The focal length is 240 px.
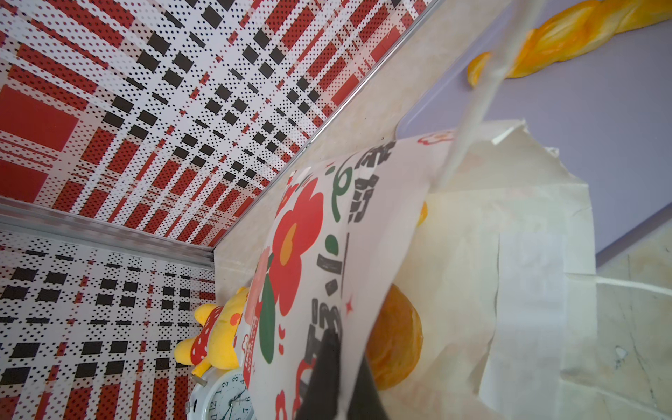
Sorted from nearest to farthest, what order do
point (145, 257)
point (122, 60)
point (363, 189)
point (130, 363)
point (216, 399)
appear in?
point (363, 189) → point (216, 399) → point (122, 60) → point (130, 363) → point (145, 257)

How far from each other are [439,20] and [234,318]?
1.778 ft

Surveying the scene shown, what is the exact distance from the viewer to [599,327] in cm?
18.2

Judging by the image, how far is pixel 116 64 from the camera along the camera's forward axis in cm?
34.2

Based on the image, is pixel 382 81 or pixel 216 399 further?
pixel 382 81

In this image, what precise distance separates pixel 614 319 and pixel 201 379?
434mm

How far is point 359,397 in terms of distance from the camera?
0.192ft

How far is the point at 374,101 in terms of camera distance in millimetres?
424

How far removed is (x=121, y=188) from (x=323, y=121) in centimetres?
41.1

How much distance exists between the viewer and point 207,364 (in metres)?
0.346

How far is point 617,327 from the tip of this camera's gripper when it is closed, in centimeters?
22.8

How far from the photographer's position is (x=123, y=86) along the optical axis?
1.181 ft

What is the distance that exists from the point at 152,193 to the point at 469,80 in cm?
59.2

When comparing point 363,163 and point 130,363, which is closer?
point 363,163

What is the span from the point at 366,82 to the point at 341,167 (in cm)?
41.4

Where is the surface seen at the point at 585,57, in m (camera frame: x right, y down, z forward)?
(0.254, -0.146, 0.243)

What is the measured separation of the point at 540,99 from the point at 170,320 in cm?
69.7

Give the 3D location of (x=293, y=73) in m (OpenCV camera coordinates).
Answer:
(-0.090, -0.240, 0.451)

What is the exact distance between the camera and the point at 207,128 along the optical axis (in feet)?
1.478

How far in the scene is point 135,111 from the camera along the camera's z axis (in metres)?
0.386

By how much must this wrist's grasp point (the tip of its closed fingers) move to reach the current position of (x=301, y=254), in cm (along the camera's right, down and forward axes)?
(-1.9, -2.9, 2.4)

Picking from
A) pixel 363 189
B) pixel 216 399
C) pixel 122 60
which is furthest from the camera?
pixel 122 60

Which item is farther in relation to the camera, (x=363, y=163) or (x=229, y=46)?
(x=229, y=46)

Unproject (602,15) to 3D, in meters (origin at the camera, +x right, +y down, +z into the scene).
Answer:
(0.250, -0.172, 0.224)

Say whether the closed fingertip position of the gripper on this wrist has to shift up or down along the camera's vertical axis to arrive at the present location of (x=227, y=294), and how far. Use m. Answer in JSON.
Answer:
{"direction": "down", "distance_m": 0.118}

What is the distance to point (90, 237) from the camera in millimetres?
448

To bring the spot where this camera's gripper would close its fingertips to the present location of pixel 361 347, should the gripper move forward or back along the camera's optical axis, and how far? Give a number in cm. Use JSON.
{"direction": "back", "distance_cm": 2.5}
